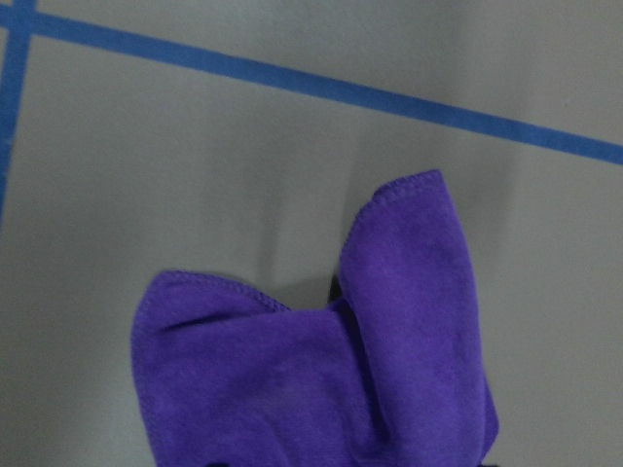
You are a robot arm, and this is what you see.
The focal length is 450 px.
(1) From where this photo was taken, how far away is the point at (590, 233)? Answer in cm.
Solution: 24 cm
(2) which of the point at (533, 396) and the point at (26, 41) does the camera see from farther away
Solution: the point at (533, 396)
(3) Give the depth of the point at (531, 95) relative to the camera. Answer in cm.
Solution: 23 cm
(4) how far away is the point at (252, 43) from the camera in this shot
Answer in cm.
Solution: 21 cm
(5) Work out how far the point at (545, 40) is from the camera's viewpoint. Answer in cm.
Solution: 23 cm
(6) Tell me how far into the scene the point at (62, 446) sits, measured from the camera. Answer in cm.
Solution: 22 cm
(7) what is distance between the point at (533, 396) and the point at (62, 446)
Answer in cm.
Solution: 25 cm
